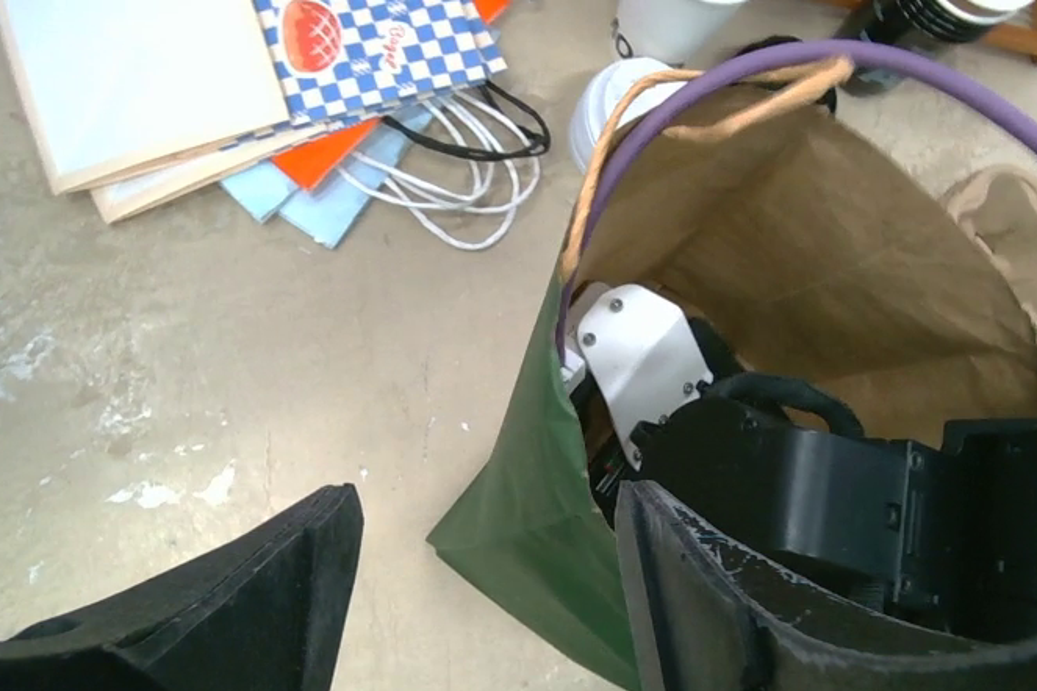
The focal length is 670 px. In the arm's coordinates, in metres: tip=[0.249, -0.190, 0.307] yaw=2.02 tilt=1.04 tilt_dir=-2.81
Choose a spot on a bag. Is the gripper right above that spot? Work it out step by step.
Bag: pixel (767, 219)
Where the gripper would land: (423, 508)
Gap right in the image ≈ 0.128 m
Gap up in the image ≈ 0.117 m
Image right, in the arm's axes = (cos(yaw), sin(yaw)) = (cos(2.02), sin(2.02)) = (-0.434, 0.901)
Image up, in the arm's axes = (-sin(yaw), cos(yaw)) = (-0.901, -0.434)
Move = gap right × image right + gap up × image up = 0.128 × (-0.434, 0.901) + 0.117 × (-0.901, -0.434) = (-0.161, 0.065) m
New position = tip + move = (0.249, -0.190) + (-0.161, 0.065) = (0.088, -0.125) m
Length of the move = √((-0.161)² + 0.065²) = 0.174 m
Lined up (within 0.02 m)? 0.174 ≥ 0.02, so no
